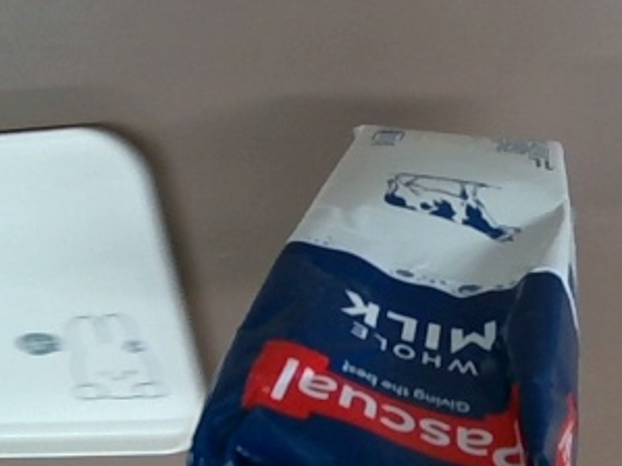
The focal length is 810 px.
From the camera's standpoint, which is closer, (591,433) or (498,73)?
(498,73)

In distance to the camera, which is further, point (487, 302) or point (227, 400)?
point (487, 302)

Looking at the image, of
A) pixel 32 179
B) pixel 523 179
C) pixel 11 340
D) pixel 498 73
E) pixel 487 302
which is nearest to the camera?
pixel 487 302

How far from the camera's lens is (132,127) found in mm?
460

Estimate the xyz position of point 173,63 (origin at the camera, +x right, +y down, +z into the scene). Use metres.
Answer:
(-0.071, -0.089, 0.438)

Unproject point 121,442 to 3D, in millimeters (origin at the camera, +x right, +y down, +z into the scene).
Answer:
(-122, 137, 552)

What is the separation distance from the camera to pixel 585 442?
476 mm

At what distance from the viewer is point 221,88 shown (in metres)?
0.438

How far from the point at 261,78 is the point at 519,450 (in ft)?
1.039

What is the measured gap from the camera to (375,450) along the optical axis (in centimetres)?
14.3

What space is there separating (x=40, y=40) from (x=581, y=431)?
0.380m

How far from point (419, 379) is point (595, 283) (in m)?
0.302

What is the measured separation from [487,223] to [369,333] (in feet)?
0.223

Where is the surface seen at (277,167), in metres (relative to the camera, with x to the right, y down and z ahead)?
(-0.017, -0.036, 0.449)

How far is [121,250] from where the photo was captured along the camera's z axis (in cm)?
49.0

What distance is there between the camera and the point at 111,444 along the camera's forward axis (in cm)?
55.4

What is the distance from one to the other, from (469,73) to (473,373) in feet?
0.872

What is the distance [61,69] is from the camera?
0.456m

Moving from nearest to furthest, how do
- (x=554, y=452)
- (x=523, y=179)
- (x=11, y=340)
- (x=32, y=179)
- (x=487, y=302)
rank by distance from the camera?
(x=554, y=452), (x=487, y=302), (x=523, y=179), (x=32, y=179), (x=11, y=340)

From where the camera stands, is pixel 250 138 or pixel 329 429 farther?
pixel 250 138

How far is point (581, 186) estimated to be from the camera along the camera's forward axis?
1.349 ft

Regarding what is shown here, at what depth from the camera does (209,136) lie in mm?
451
